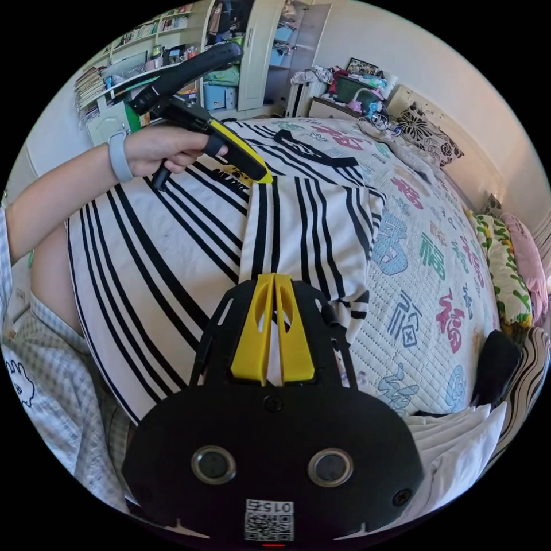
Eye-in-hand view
**Question:** Which one is closer up, point x=184, y=338 or point x=216, y=218?
**Answer:** Point x=184, y=338

**Question:** Which one is closer up, point x=337, y=237 or point x=333, y=167?
**Answer:** Point x=337, y=237

**Question:** Which one is closer up, point x=155, y=155 or point x=304, y=319?
**Answer:** Point x=304, y=319

**Question:** Estimate depth: point x=271, y=205. No need to be exact.
**Answer:** Approximately 21 cm

